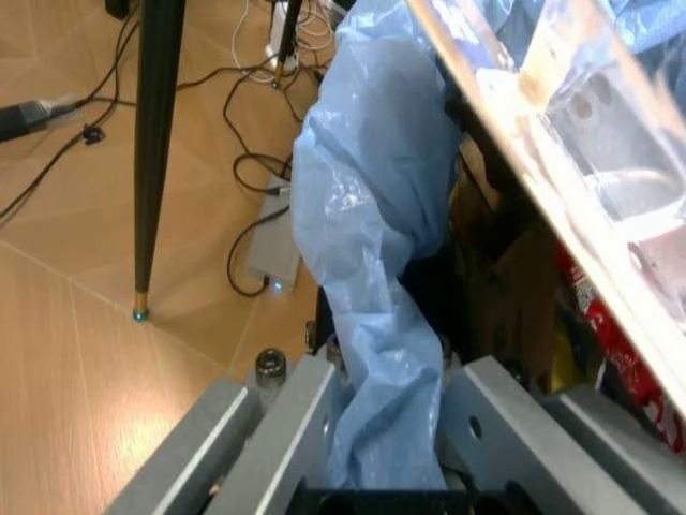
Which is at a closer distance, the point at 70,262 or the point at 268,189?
the point at 70,262

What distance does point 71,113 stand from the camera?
0.94 m

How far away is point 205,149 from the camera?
1043 mm

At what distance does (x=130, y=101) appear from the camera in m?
1.02

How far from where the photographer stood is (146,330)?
794mm

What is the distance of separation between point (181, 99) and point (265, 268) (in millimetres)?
525

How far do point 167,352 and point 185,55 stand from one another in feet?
2.56

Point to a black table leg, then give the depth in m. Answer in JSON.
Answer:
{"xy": [151, 149], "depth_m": 0.494}

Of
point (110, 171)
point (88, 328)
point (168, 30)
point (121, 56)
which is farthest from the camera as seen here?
point (121, 56)

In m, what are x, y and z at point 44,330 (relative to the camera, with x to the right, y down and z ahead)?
(-0.626, 0.115, 0.727)

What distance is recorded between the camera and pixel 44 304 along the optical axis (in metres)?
0.75

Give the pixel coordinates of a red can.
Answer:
(600, 322)

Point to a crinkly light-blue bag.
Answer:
[371, 216]

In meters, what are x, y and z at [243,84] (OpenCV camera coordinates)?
(-0.336, -0.453, 1.201)

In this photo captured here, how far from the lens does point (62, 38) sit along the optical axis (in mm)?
1027

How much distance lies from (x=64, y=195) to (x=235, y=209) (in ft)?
1.33

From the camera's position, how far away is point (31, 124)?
34.43 inches

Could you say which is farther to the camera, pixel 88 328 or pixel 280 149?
pixel 280 149

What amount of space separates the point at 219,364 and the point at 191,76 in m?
0.74

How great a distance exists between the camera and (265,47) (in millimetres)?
1310
